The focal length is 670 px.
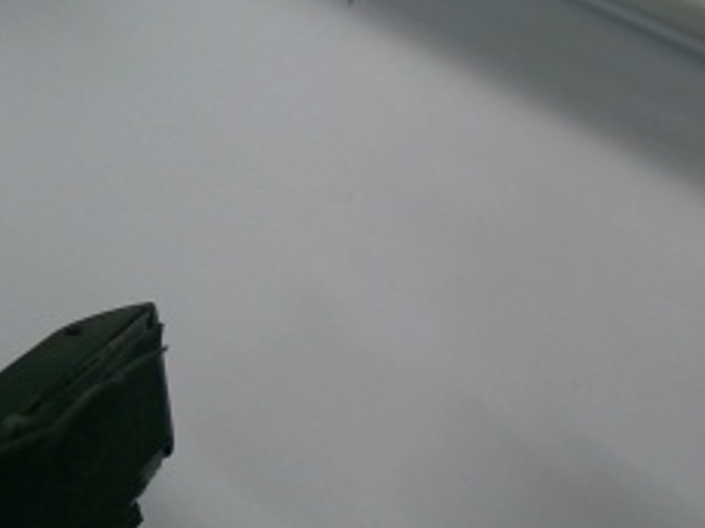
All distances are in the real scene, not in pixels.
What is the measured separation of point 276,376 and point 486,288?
0.181 ft

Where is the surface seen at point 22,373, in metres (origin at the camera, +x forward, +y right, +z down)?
(0.074, -0.034, 0.012)

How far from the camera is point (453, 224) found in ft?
0.57

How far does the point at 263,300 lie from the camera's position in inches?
6.81

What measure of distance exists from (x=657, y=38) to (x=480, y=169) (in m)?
0.07

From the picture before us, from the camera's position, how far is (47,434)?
0.07 m

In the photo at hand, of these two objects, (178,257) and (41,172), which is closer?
(178,257)

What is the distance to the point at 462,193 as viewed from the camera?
0.18 metres

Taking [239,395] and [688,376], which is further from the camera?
[239,395]

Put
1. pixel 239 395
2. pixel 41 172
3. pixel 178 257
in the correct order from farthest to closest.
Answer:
pixel 41 172 → pixel 178 257 → pixel 239 395

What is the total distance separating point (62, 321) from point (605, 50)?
0.17 metres

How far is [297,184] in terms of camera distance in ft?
0.63

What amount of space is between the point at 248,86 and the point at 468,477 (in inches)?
5.65

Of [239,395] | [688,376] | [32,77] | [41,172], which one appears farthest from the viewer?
[32,77]

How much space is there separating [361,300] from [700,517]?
90 mm

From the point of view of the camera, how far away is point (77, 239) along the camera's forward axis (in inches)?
7.76

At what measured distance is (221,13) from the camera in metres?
0.25

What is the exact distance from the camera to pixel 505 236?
16.9 centimetres

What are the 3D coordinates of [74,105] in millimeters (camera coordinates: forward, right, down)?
(231, -90, -52)

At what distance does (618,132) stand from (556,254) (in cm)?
4.6

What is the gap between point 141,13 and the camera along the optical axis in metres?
0.26

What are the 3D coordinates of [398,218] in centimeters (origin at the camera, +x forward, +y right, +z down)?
(17.9, 1.3, -1.2)

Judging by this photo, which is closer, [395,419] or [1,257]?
[395,419]
